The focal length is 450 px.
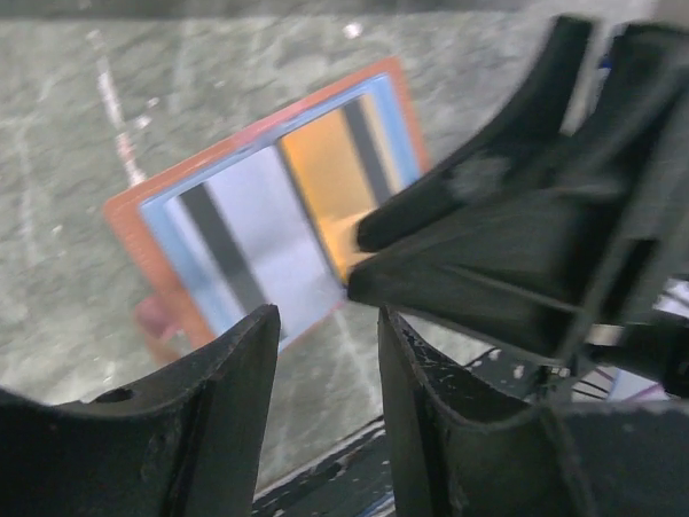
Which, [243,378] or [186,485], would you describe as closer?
[186,485]

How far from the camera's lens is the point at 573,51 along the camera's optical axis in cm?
15.9

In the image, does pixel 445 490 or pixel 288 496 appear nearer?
pixel 445 490

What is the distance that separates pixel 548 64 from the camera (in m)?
0.163

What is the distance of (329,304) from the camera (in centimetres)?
24.3

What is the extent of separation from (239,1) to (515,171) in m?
0.135

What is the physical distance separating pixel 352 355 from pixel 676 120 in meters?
0.194

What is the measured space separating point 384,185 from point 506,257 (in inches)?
4.30

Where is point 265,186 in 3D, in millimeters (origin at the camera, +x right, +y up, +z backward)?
(-36, 33, -207)

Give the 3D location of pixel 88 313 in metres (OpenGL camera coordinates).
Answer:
(-0.103, -0.022, -0.179)

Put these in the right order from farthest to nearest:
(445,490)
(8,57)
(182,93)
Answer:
1. (182,93)
2. (8,57)
3. (445,490)

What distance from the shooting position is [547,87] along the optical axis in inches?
6.47

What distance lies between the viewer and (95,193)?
172mm

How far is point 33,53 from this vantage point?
0.505ft

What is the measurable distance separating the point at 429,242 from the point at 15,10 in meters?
0.158

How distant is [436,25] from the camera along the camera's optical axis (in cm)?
25.1

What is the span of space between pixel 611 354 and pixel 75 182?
0.426 m

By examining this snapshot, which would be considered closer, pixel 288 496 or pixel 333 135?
pixel 333 135

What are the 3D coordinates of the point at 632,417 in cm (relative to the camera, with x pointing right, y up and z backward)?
(2.2, -1.2, -3.3)

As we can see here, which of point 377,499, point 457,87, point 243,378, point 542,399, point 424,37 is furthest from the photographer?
point 542,399

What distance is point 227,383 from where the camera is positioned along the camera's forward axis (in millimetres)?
102

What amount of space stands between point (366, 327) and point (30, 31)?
20.2cm

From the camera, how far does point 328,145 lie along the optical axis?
222 millimetres
